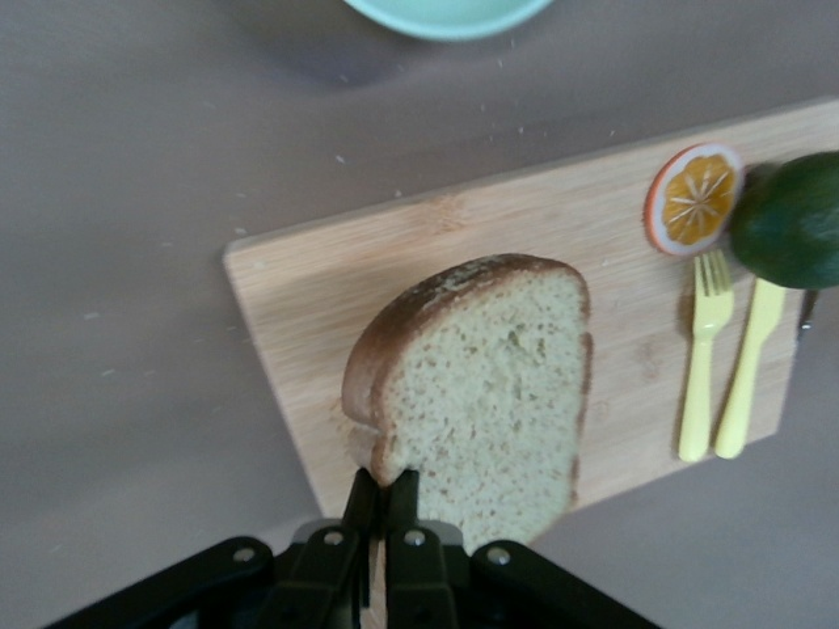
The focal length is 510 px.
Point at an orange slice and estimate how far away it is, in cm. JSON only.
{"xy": [695, 193], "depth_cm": 25.9}
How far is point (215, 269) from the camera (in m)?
0.229
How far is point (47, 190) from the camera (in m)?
0.199
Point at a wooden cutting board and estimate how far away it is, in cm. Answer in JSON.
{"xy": [310, 282], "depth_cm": 22.9}
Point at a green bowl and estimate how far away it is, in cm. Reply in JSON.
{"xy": [441, 20], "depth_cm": 17.3}
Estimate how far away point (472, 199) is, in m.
0.233
